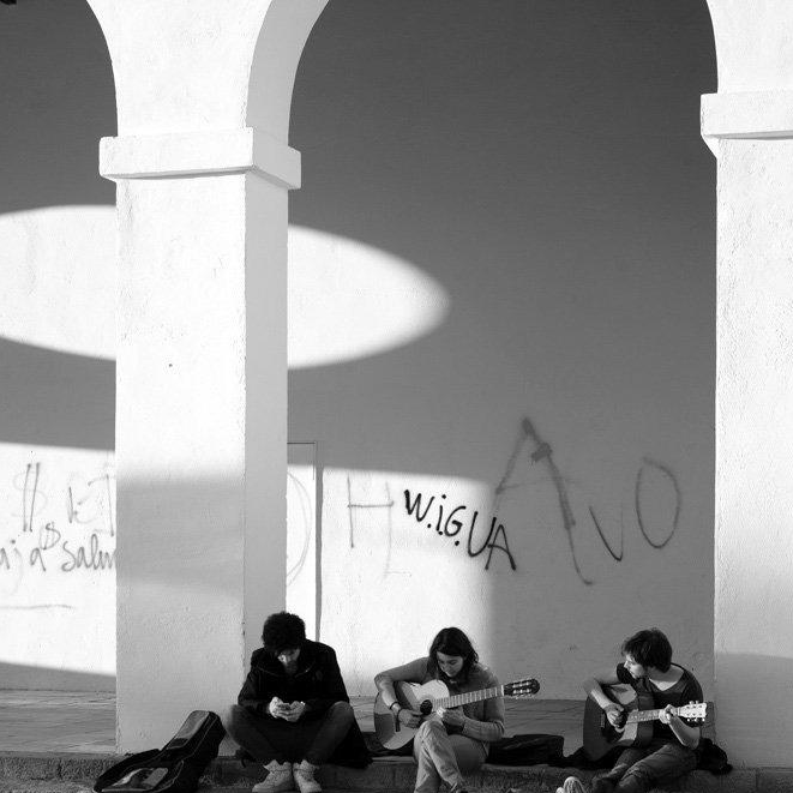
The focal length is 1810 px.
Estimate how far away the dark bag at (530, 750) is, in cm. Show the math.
Edge pixels: (488, 750), (563, 749)
Real span ≈ 34.9 cm
Apparent span = √((563 − 488)² + (750 − 749)²) = 75 px
Distance from the camera = focal length × real span ÷ apparent span = 1810 × 34.9 ÷ 75 = 842.3 cm
